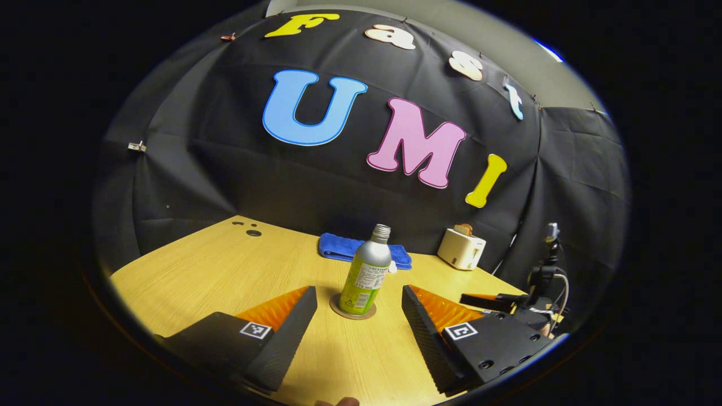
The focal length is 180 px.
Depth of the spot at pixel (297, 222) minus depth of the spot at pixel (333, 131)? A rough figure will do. around 9 cm
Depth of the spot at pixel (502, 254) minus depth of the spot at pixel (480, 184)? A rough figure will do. around 13 cm
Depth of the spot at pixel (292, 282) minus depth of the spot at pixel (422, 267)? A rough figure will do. around -28 cm
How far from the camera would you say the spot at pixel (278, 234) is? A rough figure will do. around 57 cm
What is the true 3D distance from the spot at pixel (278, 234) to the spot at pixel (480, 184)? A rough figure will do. around 87 cm
